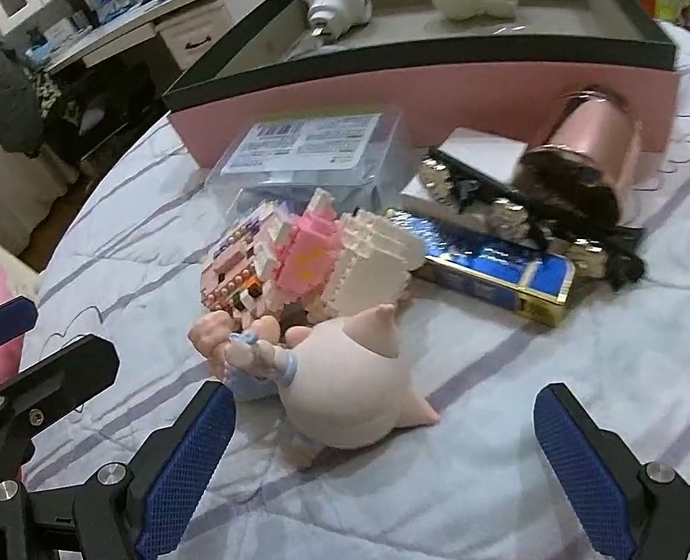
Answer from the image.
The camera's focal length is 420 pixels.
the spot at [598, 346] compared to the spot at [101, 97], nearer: The spot at [598, 346].
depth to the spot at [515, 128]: 178 millimeters.
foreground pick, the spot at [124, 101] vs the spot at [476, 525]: The spot at [476, 525].
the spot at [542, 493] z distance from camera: 100 millimeters.
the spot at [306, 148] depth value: 181 millimeters.
